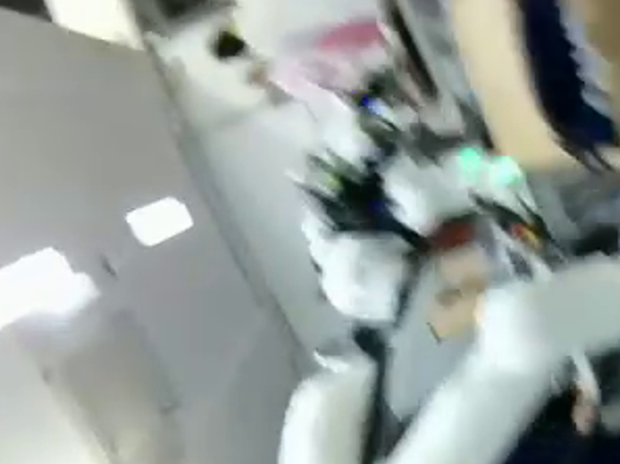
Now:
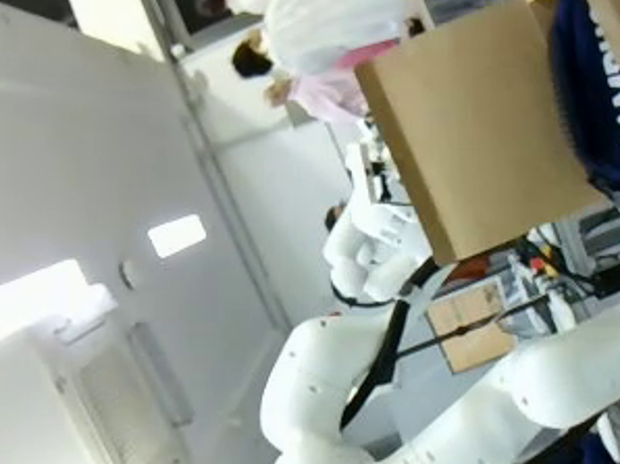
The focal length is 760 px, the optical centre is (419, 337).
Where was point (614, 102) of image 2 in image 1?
[581, 62]
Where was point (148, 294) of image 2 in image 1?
[131, 280]
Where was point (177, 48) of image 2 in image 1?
[153, 35]
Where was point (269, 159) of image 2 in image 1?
[249, 139]
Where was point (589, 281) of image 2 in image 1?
[571, 246]
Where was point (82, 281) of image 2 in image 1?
[65, 271]
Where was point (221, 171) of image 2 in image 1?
[201, 154]
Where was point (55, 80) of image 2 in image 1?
[30, 72]
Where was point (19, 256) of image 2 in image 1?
[2, 249]
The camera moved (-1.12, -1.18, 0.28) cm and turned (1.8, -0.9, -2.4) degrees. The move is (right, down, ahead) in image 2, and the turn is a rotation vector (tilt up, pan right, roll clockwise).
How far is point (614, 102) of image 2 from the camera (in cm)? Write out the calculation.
Match in image 1: (581, 62)
Lens distortion: too large to triangulate
Estimated depth ~ 72.0 cm
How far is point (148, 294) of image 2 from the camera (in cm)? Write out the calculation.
Match in image 1: (131, 280)
Lens distortion: too large to triangulate
Estimated depth ~ 369.4 cm
